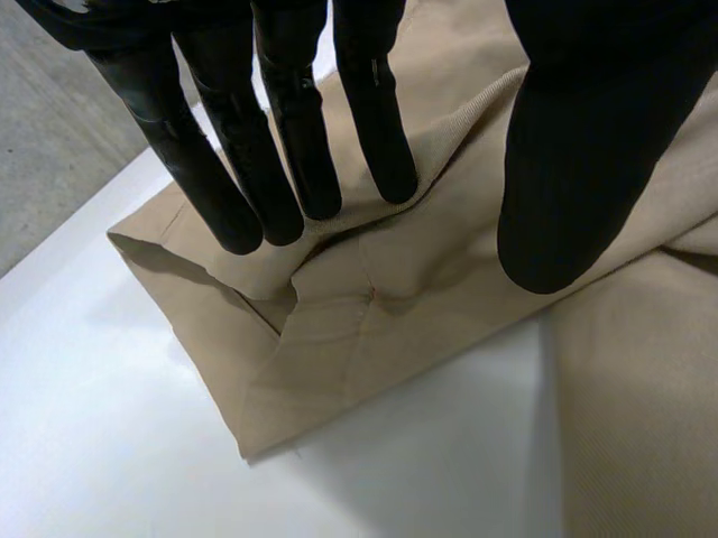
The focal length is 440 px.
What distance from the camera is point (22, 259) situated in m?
0.501

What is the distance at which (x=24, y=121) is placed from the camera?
48.5 cm

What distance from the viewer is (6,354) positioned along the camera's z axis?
1.008ft

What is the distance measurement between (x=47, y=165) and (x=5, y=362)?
0.304 metres

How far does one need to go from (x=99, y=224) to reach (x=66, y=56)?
0.729ft

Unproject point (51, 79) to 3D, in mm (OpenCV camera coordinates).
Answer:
(-350, -220, 495)

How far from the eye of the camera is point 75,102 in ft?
1.688

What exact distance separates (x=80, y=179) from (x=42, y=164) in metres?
0.040

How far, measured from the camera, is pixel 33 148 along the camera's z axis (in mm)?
494

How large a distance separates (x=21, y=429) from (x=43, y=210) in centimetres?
37.2

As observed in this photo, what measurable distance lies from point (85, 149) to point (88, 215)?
0.102 metres

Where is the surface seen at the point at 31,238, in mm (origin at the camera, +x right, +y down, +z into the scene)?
(-379, -40, 504)

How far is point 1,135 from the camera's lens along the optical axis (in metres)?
0.474

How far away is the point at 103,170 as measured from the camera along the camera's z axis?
0.545 m

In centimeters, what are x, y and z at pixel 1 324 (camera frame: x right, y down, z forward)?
(-29.3, 4.2, 35.7)

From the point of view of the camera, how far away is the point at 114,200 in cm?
47.9

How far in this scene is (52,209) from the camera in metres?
0.515
